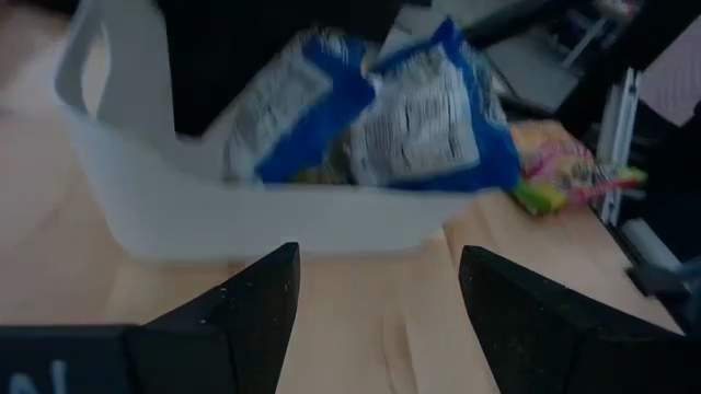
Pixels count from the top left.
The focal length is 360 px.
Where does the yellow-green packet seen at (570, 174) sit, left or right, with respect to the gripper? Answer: Right
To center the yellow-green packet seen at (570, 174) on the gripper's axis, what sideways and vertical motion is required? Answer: 17.2 centimetres right / 2.6 centimetres down
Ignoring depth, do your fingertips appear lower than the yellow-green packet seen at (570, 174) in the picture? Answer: Yes
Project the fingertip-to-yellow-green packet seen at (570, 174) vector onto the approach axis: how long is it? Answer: 19.0 centimetres
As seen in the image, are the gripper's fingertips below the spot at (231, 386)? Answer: No
